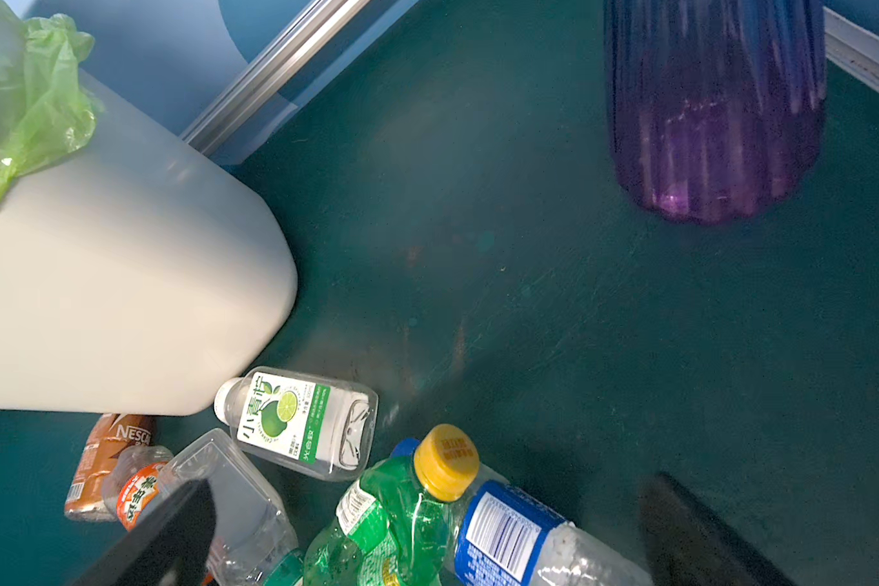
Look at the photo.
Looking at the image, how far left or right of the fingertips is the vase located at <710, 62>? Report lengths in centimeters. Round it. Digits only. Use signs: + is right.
12
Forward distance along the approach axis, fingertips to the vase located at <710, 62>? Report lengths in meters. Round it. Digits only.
0.12
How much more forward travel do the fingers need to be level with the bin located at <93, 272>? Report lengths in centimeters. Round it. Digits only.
19
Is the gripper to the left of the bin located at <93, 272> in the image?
No
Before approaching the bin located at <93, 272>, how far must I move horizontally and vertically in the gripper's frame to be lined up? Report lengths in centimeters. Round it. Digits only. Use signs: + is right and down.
-21, 5
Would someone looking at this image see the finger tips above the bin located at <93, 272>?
No
